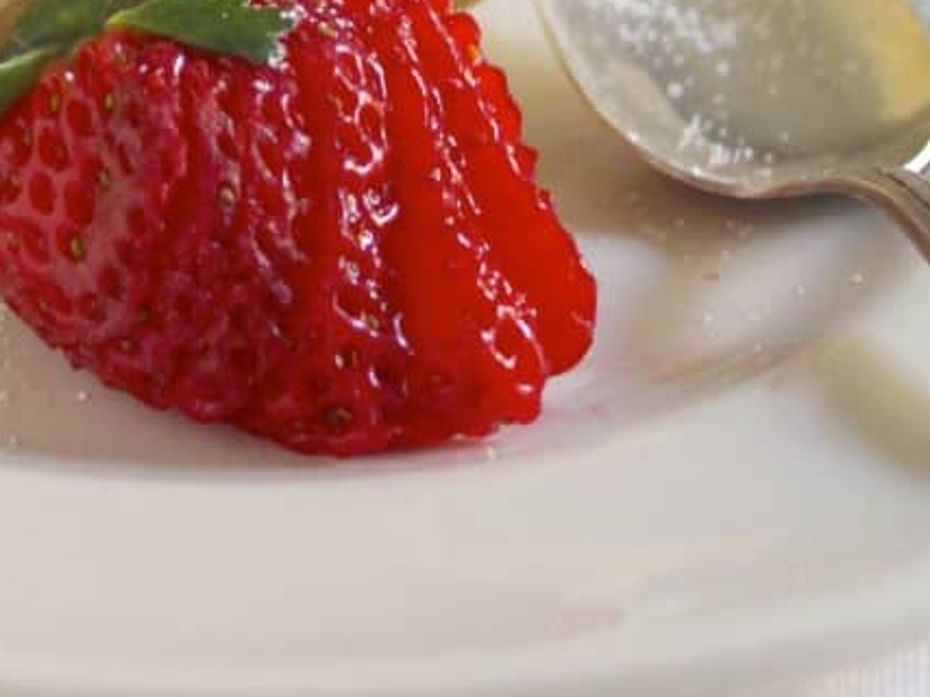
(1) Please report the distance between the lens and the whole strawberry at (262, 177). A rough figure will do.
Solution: 35 cm, roughly.
